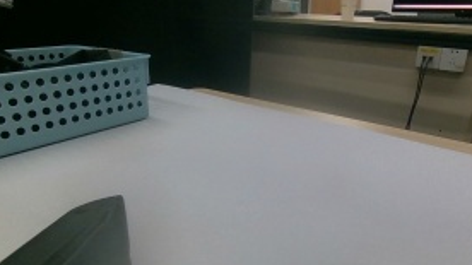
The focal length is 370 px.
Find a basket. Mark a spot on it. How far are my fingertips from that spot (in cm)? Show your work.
Where the fingertips would meet: at (299, 205), depth ≈ 11.2 cm
Basket: at (17, 108), depth ≈ 37.9 cm
Ahead = object depth - fingertip depth = 37.9 - 11.2 = 26.7 cm
Right of the fingertips ≈ -26.7 cm
Down from the fingertips ≈ -8.4 cm
Total distance = sqrt(ahead^2 + right^2 + down^2) = sqrt(26.7^2 + (-26.7)^2 + (-8.4)^2) = 38.7 cm
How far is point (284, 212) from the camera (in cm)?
29.7
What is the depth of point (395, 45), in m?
1.431
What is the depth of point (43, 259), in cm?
6.1
